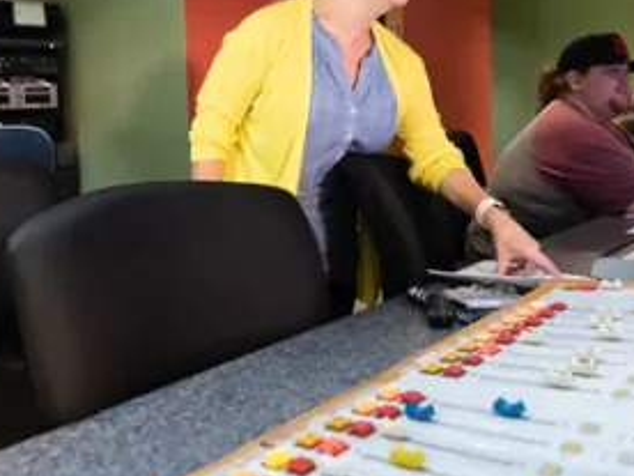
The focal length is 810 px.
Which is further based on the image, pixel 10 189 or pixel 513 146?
pixel 513 146

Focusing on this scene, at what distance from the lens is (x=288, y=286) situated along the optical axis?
1138 mm

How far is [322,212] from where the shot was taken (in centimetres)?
165

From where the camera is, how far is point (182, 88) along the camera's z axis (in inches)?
160

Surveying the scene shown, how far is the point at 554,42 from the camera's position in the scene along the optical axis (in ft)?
24.0

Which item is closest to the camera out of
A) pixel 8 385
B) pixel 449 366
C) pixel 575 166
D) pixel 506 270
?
pixel 449 366

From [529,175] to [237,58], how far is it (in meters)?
1.03

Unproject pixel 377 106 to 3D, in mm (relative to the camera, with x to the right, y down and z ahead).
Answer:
(128, -271, 1663)

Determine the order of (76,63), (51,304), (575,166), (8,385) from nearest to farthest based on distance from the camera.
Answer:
(51,304)
(8,385)
(575,166)
(76,63)

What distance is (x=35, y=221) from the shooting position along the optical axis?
3.02ft

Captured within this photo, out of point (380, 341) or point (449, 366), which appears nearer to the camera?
point (449, 366)

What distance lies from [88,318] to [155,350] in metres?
0.10

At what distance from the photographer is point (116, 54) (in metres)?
4.47

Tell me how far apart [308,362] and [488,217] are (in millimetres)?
572

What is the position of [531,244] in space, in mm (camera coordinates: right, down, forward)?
(324, 11, 1189)

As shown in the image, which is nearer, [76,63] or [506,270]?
[506,270]

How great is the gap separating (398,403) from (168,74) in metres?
3.72

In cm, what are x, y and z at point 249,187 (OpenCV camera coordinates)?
(-9, -7, 116)

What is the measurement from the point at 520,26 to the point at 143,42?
177 inches

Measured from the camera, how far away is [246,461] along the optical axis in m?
0.56

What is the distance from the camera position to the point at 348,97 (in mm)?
1640

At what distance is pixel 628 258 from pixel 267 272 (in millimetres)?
496

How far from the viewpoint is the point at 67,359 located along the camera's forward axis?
0.89 metres
